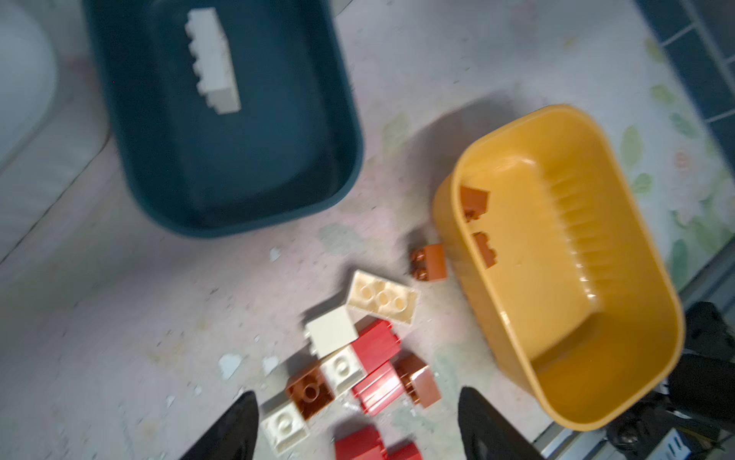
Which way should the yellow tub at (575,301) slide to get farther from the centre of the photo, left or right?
Right.
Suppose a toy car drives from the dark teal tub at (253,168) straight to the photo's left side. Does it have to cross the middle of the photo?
No.
